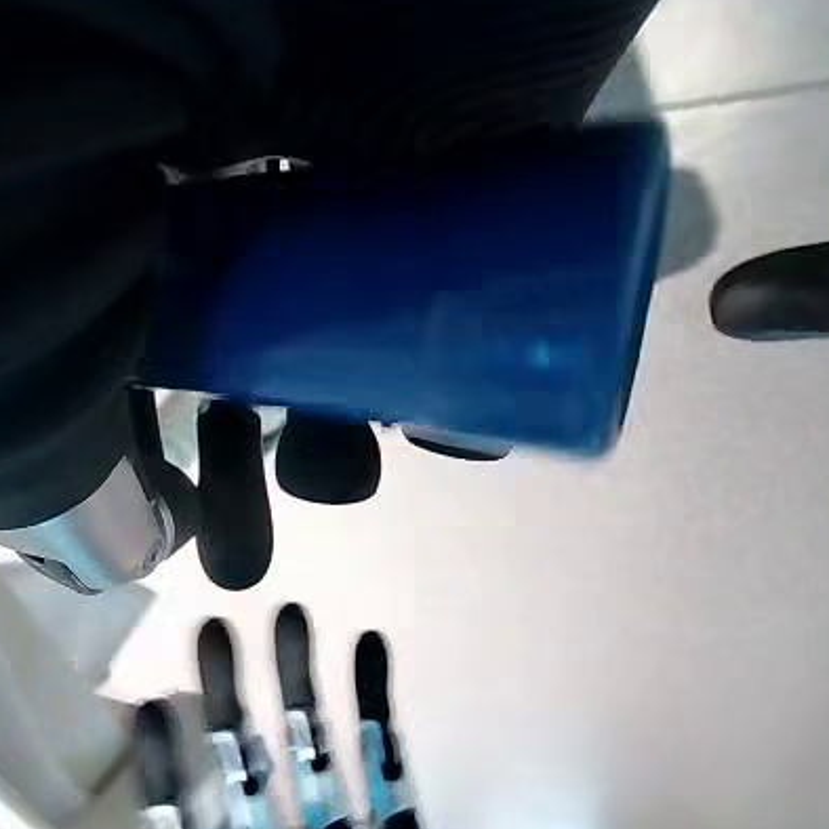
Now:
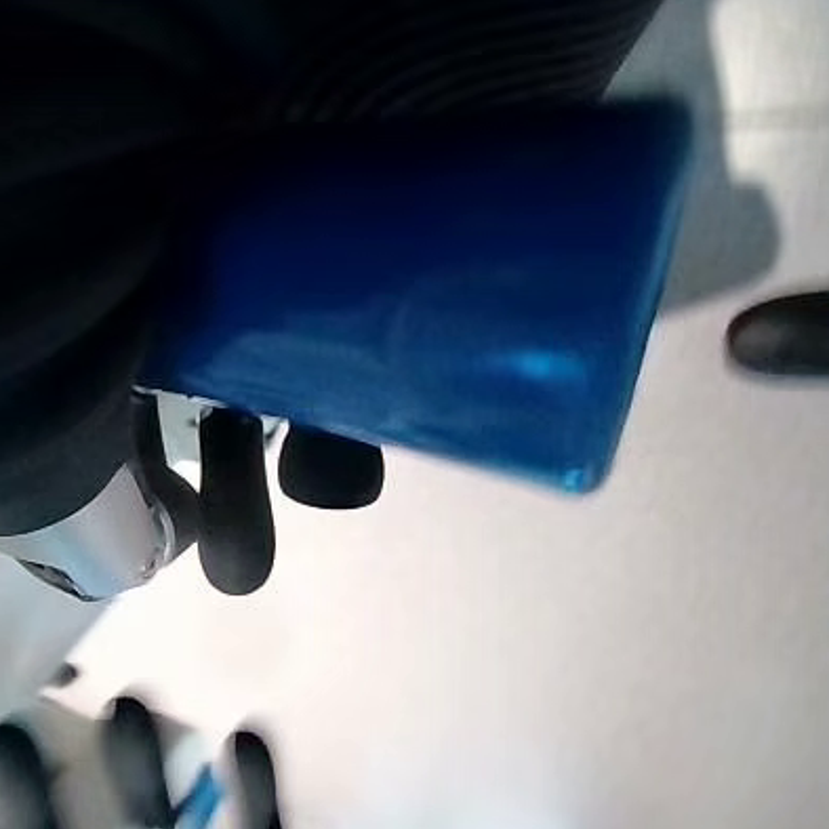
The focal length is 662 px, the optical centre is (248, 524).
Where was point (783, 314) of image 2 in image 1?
[757, 276]
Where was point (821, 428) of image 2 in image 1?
[806, 379]
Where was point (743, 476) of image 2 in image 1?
[737, 431]
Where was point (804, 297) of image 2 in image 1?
[775, 259]
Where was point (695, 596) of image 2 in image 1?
[703, 549]
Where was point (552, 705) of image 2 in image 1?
[577, 667]
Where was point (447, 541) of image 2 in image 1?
[460, 520]
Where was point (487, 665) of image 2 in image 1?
[510, 634]
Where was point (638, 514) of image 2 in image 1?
[640, 476]
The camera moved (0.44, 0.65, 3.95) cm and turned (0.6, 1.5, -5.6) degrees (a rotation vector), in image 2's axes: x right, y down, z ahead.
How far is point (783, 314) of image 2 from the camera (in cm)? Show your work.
Match in image 1: (757, 276)
Lens distortion: small
Without the rotation = (757, 276) rotated by (-0.6, -1.5, 5.6) degrees = (749, 337)
Disparity in x = 749 - 783 = -34 px
Pixels from centre = 749 - 248 = 501 px
Depth = (focal length * move right - pixels from centre * move ahead) / disparity = (662 * 0.44 - 501 * 3.95) / (-34) = (291.28 - 1978.95) / (-34) = -1687.67 / (-34) = 49.6 cm
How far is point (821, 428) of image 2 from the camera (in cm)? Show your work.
Match in image 1: (806, 379)
Lens distortion: small
Without the rotation = (806, 379) rotated by (-0.6, -1.5, 5.6) degrees = (787, 442)
Disparity in x = 787 - 821 = -34 px
Pixels from centre = 787 - 248 = 539 px
Depth = (focal length * move right - pixels from centre * move ahead) / disparity = (662 * 0.44 - 539 * 3.95) / (-34) = (291.28 - 2129.05) / (-34) = -1837.77 / (-34) = 54.1 cm
